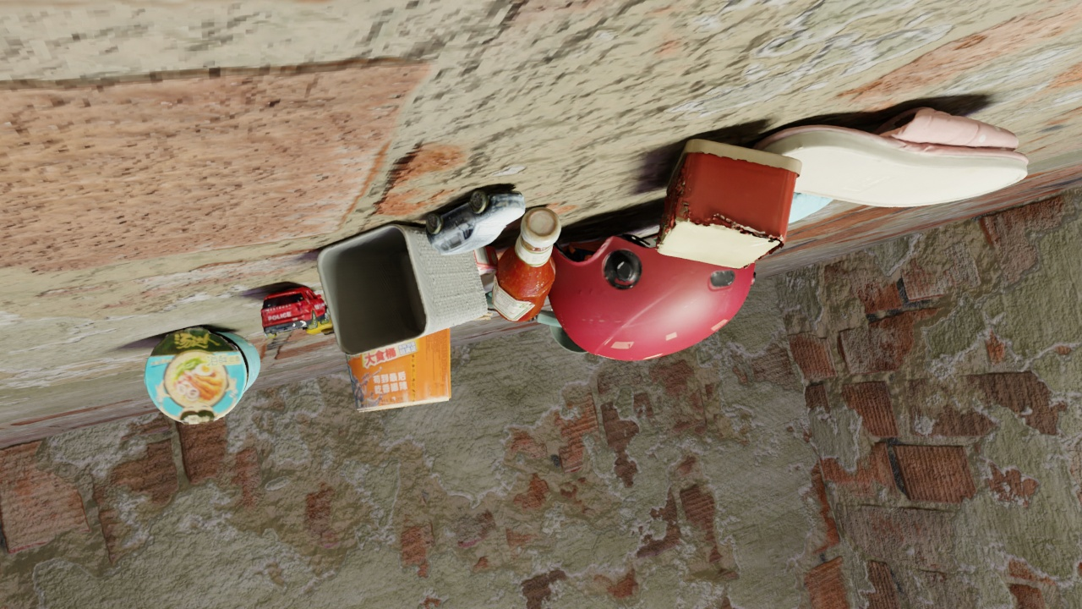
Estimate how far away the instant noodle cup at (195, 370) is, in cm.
92.6
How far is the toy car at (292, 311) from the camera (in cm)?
77.5
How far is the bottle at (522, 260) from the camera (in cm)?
75.3
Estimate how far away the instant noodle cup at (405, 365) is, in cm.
100.6
